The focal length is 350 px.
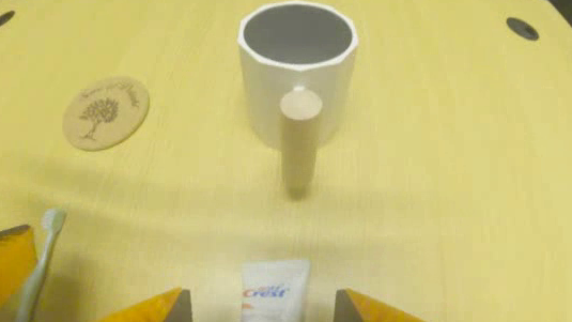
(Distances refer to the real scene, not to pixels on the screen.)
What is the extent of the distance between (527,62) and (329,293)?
0.370m

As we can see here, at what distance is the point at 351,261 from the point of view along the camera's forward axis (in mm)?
222

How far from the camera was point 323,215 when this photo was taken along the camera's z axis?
0.786 ft

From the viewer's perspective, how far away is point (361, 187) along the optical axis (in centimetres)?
25.0

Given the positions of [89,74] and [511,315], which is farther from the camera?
[89,74]

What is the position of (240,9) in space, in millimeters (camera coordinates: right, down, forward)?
(-54, -208, 377)

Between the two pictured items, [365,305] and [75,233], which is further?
[75,233]

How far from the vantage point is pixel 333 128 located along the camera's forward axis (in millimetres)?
260

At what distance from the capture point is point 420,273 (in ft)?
0.706

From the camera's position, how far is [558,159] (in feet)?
0.841

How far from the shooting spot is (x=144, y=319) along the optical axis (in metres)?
0.111

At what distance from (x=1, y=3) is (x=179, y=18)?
46.7cm

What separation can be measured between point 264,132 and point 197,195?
0.073 meters

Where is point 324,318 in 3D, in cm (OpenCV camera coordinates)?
(2.6, 11.6, 20.1)

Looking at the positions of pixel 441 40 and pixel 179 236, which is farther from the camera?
pixel 441 40

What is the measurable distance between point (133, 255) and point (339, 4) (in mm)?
379

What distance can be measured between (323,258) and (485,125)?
0.201 meters

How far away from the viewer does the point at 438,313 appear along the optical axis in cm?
19.9

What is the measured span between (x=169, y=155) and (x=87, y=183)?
0.077m

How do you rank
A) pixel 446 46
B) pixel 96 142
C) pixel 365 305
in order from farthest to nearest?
1. pixel 446 46
2. pixel 96 142
3. pixel 365 305

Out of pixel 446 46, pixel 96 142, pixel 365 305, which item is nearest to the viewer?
pixel 365 305

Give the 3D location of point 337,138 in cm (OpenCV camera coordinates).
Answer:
(4.1, -2.0, 27.3)

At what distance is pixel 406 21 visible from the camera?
36.0cm
